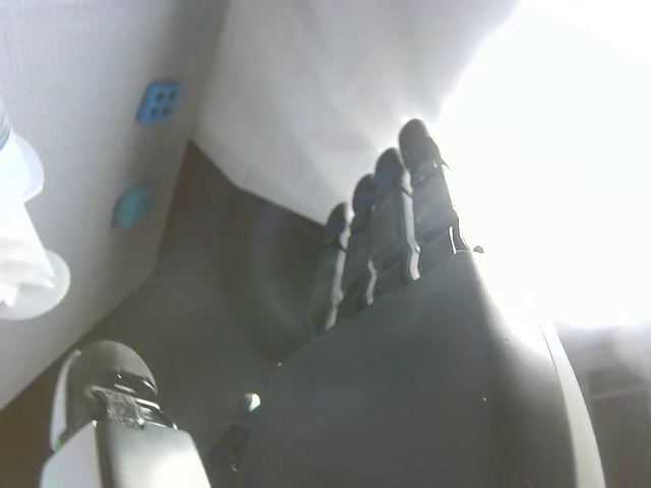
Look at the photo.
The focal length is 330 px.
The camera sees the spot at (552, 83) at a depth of 35.7cm.
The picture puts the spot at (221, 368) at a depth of 65.3cm.
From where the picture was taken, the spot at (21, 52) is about 21.6cm away.
